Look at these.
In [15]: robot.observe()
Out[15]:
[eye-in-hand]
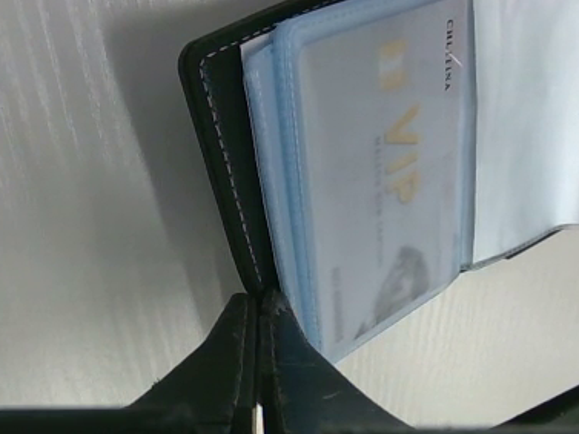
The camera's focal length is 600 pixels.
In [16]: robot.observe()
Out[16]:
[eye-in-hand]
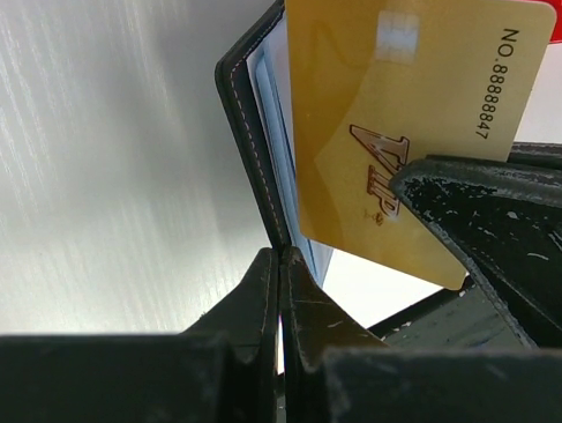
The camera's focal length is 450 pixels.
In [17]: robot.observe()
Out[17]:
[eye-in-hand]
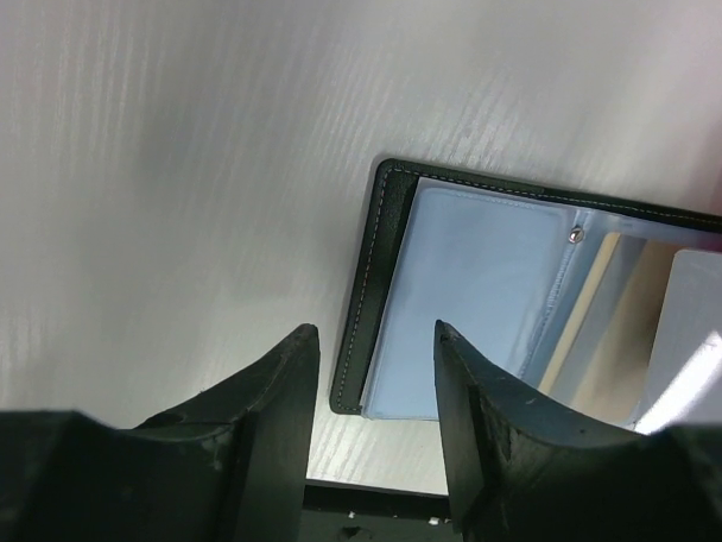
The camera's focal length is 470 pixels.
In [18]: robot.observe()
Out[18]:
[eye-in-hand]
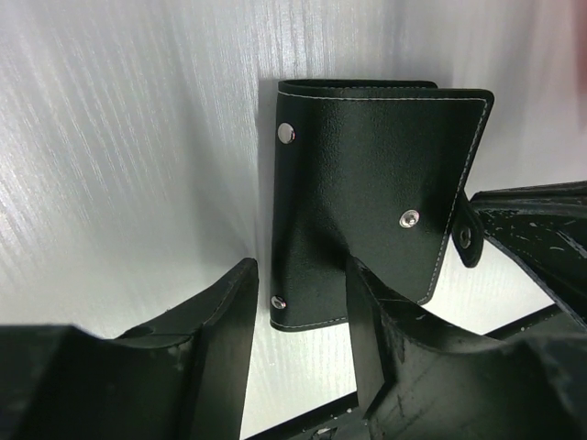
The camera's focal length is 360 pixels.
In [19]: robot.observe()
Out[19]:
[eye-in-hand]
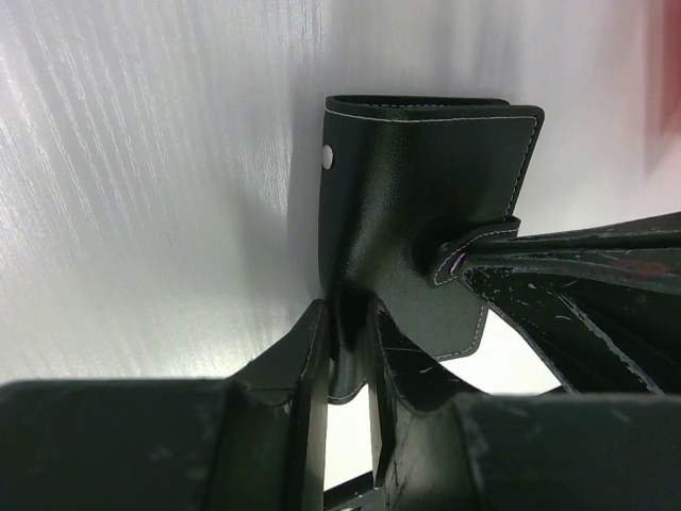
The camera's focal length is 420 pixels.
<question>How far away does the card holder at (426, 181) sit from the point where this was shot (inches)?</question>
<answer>about 5 inches</answer>
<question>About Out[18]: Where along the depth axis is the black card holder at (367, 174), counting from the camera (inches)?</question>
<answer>about 5 inches</answer>
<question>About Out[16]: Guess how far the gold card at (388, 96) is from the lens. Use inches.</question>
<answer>about 4 inches</answer>
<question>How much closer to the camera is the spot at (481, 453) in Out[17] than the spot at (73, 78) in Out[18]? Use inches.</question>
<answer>1 inch</answer>
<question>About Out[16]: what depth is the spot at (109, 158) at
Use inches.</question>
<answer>about 6 inches</answer>
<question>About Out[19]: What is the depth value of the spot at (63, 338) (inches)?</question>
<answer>about 5 inches</answer>
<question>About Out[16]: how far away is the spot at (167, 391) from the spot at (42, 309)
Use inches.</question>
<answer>about 6 inches</answer>
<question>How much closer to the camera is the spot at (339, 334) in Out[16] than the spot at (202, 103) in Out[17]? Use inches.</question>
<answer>2 inches</answer>
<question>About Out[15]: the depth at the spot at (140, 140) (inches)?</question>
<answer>about 5 inches</answer>
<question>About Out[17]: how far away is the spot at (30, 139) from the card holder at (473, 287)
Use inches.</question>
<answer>about 6 inches</answer>
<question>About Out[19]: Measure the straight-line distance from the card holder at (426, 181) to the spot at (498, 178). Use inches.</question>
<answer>about 1 inch</answer>
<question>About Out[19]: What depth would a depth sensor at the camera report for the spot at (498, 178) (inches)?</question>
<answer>about 5 inches</answer>
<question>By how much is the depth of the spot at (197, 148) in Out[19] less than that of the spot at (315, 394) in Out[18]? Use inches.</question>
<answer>4 inches</answer>
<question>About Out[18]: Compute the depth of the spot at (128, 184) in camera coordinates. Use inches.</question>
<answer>about 5 inches</answer>
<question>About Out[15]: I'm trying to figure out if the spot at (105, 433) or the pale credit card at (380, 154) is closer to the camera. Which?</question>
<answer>the spot at (105, 433)</answer>
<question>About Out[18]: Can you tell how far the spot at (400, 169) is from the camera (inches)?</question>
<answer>about 5 inches</answer>
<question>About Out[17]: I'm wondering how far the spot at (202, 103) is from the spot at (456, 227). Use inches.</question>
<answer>about 4 inches</answer>
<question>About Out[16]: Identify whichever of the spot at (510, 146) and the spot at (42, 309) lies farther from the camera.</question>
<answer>the spot at (42, 309)</answer>
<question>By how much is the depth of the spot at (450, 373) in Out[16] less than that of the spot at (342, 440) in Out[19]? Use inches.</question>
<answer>6 inches</answer>
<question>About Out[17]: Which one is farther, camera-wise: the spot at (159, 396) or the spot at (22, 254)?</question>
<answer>the spot at (159, 396)</answer>
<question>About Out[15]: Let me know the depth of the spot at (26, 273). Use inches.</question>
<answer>about 5 inches</answer>
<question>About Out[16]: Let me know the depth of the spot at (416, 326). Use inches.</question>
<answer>about 12 inches</answer>
